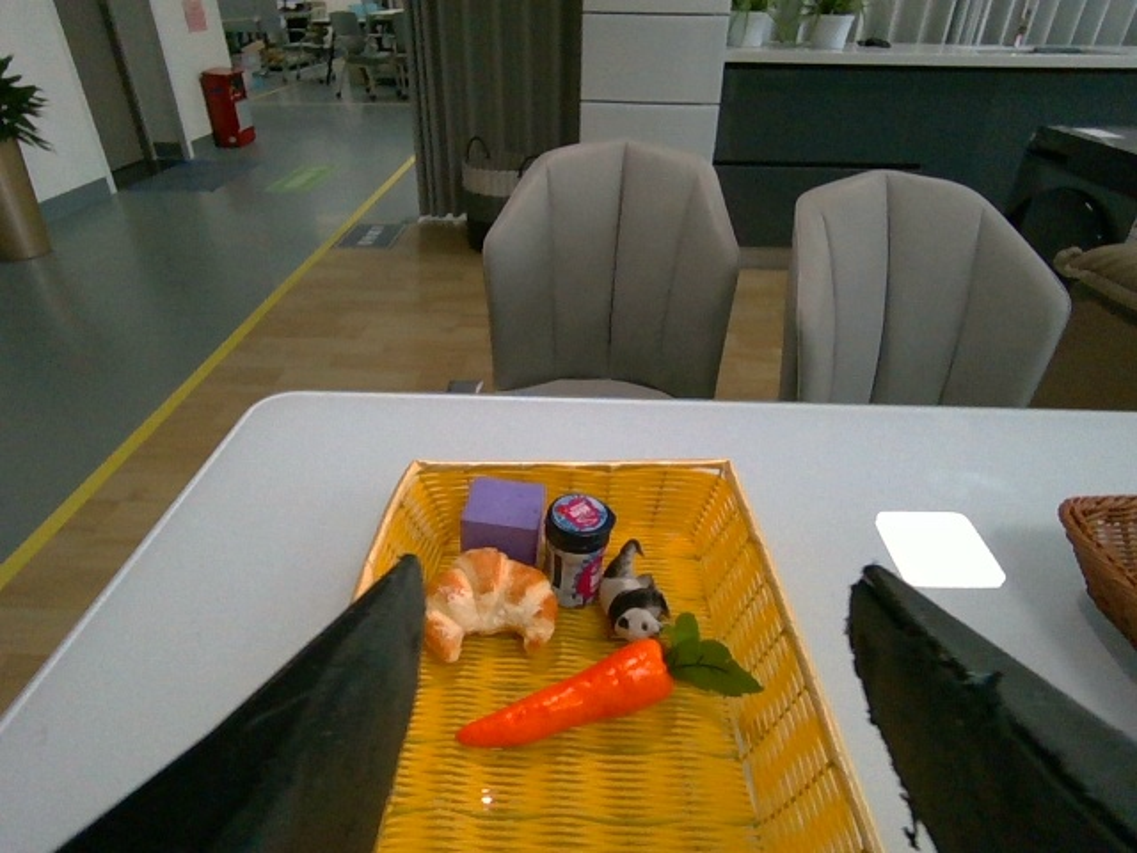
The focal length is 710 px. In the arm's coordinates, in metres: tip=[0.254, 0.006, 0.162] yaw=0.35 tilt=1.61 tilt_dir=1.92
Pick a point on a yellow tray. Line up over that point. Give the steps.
Yellow tray: at (782, 713)
Going straight down, the gripper lands: below the picture
Gap right in the picture ≈ 0.130 m
Gap up in the picture ≈ 0.217 m
Picture right, in the arm's axes = (cos(yaw), sin(yaw)) = (cos(0.35), sin(0.35)) = (0.939, 0.343)
Picture up, in the arm's axes = (-sin(yaw), cos(yaw)) = (-0.343, 0.939)
Move = gap right × picture right + gap up × picture up = 0.130 × (0.939, 0.343) + 0.217 × (-0.343, 0.939) = (0.048, 0.248) m
Goal = tip + move = (0.254, 0.006) + (0.048, 0.248) = (0.302, 0.254) m
Length of the move = √(0.048² + 0.248²) = 0.253 m
Lined up to begin with (within 0.02 m)? 0.253 ≥ 0.02, so no
